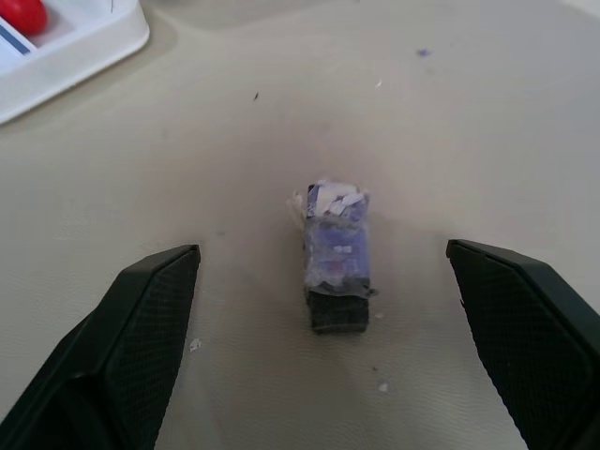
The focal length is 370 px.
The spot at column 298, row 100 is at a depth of 14.4 cm.
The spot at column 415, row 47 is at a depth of 16.1 cm.
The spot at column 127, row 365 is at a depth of 6.1 cm.
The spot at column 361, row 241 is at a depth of 9.6 cm.
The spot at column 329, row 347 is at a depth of 9.8 cm.
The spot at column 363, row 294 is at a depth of 9.3 cm.
